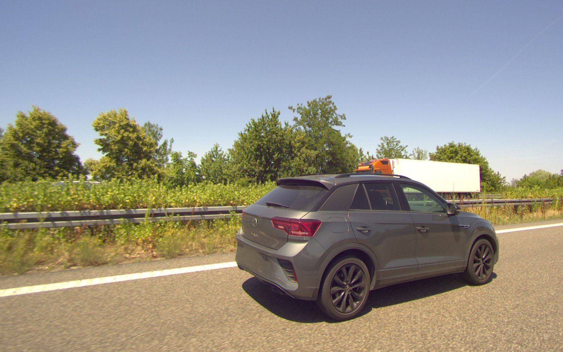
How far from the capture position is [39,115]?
25472mm

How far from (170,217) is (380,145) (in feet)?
156

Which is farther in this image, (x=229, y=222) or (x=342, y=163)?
(x=342, y=163)

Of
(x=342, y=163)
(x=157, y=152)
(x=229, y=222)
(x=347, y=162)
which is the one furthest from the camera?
(x=347, y=162)

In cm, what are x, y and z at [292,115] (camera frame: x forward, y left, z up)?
(4092, -146, 752)

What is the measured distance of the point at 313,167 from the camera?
37.2 meters

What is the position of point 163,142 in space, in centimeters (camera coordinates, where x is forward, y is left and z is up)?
(3763, 1398, 383)

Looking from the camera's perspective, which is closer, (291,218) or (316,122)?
(291,218)

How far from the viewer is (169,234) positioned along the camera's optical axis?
8.16 feet

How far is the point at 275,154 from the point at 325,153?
666 cm

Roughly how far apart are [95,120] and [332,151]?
27.3 metres

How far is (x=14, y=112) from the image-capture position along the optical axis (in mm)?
25528

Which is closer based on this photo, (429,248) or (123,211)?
(123,211)

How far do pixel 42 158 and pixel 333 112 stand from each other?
105 ft

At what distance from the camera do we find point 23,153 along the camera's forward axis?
2559cm

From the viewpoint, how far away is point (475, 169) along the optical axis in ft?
114

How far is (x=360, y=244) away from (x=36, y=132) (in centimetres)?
3009

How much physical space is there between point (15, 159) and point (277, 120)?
24391 millimetres

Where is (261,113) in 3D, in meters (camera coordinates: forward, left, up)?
(34.47, 2.11, 6.50)

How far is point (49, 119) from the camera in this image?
85.3 feet

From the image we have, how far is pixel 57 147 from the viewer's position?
26250 millimetres

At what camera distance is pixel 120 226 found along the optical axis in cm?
240

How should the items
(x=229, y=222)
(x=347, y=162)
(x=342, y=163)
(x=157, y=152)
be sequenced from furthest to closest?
(x=347, y=162) > (x=342, y=163) > (x=157, y=152) > (x=229, y=222)
